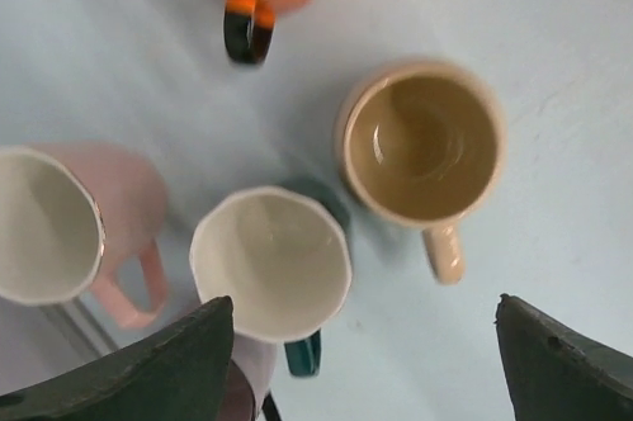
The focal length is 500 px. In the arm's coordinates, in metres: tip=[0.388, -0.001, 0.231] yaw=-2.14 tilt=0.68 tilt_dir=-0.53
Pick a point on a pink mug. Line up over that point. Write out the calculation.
Pink mug: pixel (253, 365)
Going straight down, the gripper lands at: (378, 213)
Error right in the image ≈ -0.079 m
Error up in the image ≈ -0.088 m
Image right, in the arm's axes = (cos(yaw), sin(yaw)) = (cos(-2.14), sin(-2.14)) = (-0.539, -0.842)
Image up, in the arm's axes = (-sin(yaw), cos(yaw)) = (0.842, -0.539)
Move = error right × image right + error up × image up = -0.079 × (-0.539, -0.842) + (-0.088) × (0.842, -0.539) = (-0.032, 0.114) m
Target = tip + move = (0.388, -0.001) + (-0.032, 0.114) = (0.356, 0.113) m
Distance to move = √((-0.032)² + 0.114²) = 0.118 m
Lined up to begin with (within 0.02 m)? 0.118 ≥ 0.02, so no
